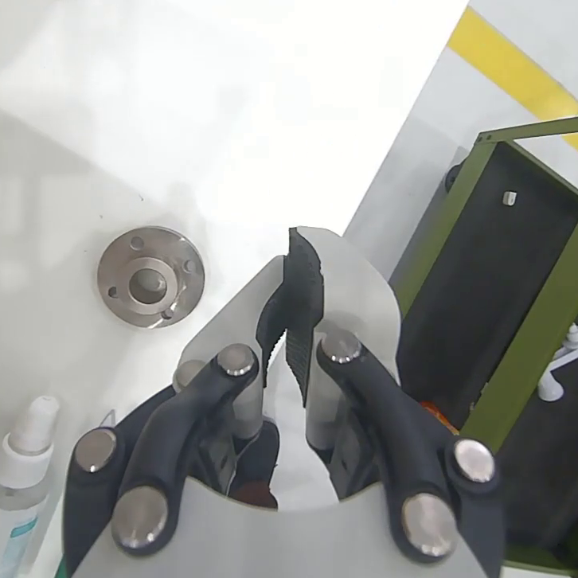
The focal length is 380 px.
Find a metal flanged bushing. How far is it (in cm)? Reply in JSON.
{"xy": [150, 271], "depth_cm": 20.6}
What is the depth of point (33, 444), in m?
0.20
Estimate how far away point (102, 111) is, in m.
0.19
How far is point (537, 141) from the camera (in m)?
0.90
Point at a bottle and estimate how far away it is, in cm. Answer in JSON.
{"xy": [8, 499], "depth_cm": 19.1}
